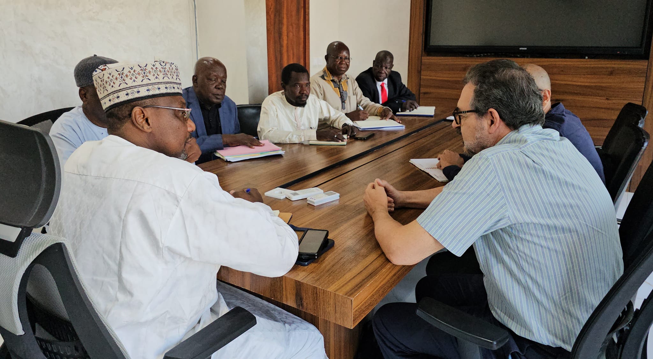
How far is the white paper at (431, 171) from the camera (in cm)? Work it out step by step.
Edge pixels: (410, 159), (446, 181)
True size across the view ~ 21.0 cm
Apparent size = sqrt((446 - 410)**2 + (181 - 159)**2) = 42 px
Focal length ~ 460 px
Distance from the camera = focal length * true size / apparent size = 460 * 21.0 / 42 = 230.0 cm
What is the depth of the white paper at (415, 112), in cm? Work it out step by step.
Edge pixels: (396, 113), (434, 113)
True size across the view ~ 33.2 cm
Apparent size = 434 - 396 = 38 px
Distance from the camera = focal length * true size / apparent size = 460 * 33.2 / 38 = 401.9 cm
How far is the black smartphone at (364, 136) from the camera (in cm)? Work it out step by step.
Edge pixels: (353, 136), (374, 135)
True size across the view ~ 14.0 cm
Apparent size = sqrt((374 - 353)**2 + (136 - 135)**2) = 21 px
Distance from the camera = focal length * true size / apparent size = 460 * 14.0 / 21 = 306.7 cm
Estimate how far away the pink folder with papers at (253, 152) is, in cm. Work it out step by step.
Edge pixels: (216, 156), (278, 146)
True size across the view ~ 32.7 cm
Apparent size = sqrt((278 - 216)**2 + (156 - 146)**2) = 63 px
Distance from the camera = focal length * true size / apparent size = 460 * 32.7 / 63 = 238.8 cm
